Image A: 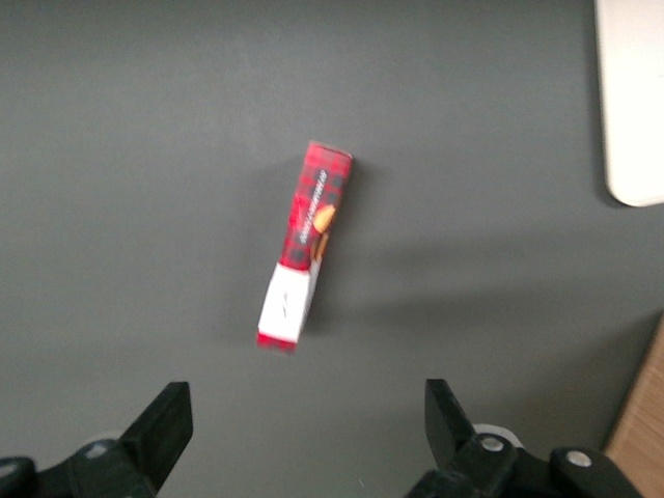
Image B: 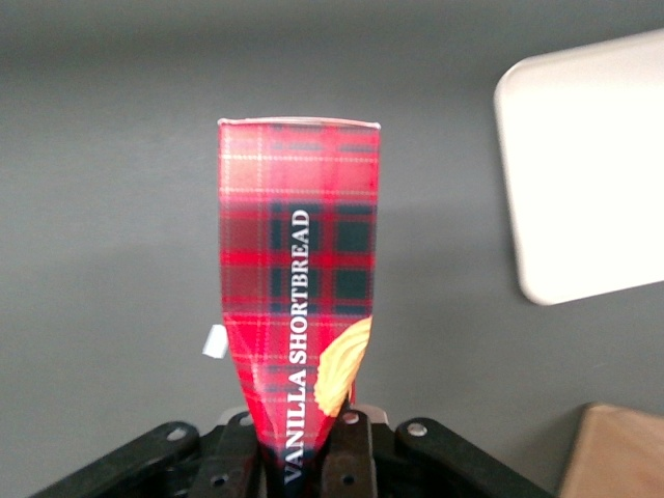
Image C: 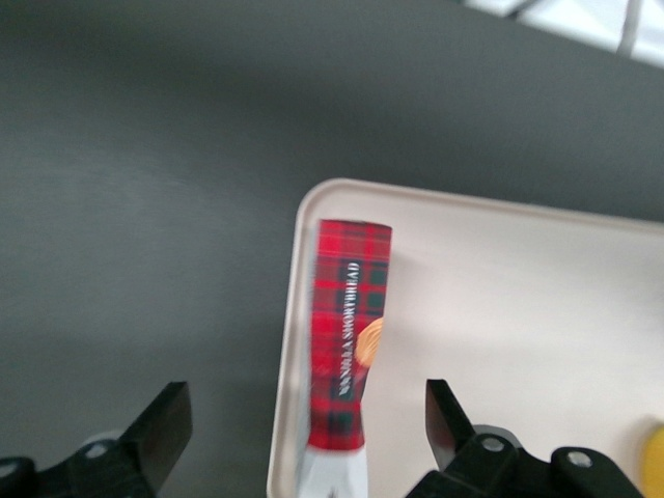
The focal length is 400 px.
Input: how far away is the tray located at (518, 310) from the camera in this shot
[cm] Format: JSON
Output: {"value_cm": 33.4}
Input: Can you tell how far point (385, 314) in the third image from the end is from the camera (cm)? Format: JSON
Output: {"value_cm": 50.4}
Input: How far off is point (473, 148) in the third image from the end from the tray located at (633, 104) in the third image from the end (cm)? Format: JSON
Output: {"value_cm": 17.6}
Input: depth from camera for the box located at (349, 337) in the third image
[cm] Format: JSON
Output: {"value_cm": 21.4}
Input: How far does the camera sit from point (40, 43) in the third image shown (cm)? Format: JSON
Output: {"value_cm": 28.7}
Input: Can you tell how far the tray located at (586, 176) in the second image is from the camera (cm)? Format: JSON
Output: {"value_cm": 43.9}
